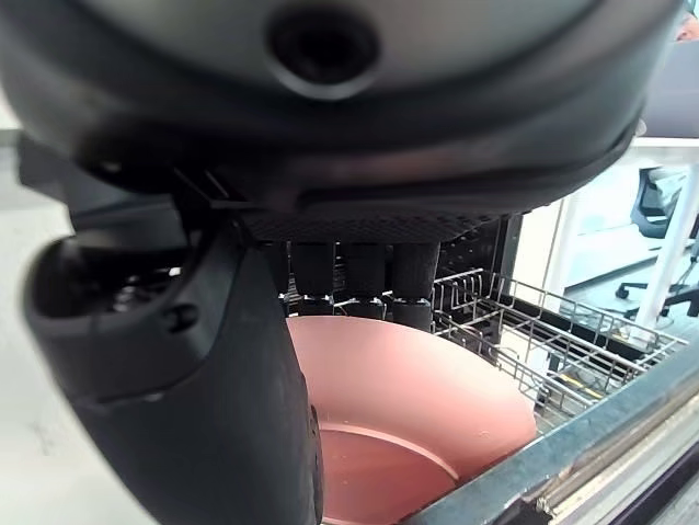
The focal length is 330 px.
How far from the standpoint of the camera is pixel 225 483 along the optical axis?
0.199ft

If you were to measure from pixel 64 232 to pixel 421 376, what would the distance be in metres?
0.331

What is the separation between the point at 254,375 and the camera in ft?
0.194

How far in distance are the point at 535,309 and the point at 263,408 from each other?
0.641 meters

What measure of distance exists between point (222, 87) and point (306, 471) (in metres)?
0.085

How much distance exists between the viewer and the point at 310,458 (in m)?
0.085

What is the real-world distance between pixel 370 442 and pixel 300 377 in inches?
2.66

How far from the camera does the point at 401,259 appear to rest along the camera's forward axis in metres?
0.133

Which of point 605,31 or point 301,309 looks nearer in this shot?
point 605,31

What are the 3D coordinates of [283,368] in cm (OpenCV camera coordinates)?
(-1.4, 2.2, 6.8)

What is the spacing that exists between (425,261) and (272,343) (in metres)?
0.082

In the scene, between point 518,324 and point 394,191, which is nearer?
point 394,191

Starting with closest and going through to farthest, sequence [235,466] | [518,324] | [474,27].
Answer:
1. [474,27]
2. [235,466]
3. [518,324]

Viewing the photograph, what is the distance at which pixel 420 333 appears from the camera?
125 mm

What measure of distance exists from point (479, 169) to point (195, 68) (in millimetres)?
43

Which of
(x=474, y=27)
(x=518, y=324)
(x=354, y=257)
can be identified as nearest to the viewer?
(x=474, y=27)

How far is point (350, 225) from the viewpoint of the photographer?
0.257 ft

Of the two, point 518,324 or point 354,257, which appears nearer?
point 354,257

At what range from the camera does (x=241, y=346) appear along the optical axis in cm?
5.6

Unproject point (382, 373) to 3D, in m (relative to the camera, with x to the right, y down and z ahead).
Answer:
(0.012, 0.041, 0.121)

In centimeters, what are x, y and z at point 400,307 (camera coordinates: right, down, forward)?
(2.2, 1.9, 13.9)

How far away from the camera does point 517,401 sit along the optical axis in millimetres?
142

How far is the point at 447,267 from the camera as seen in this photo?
23.77 inches
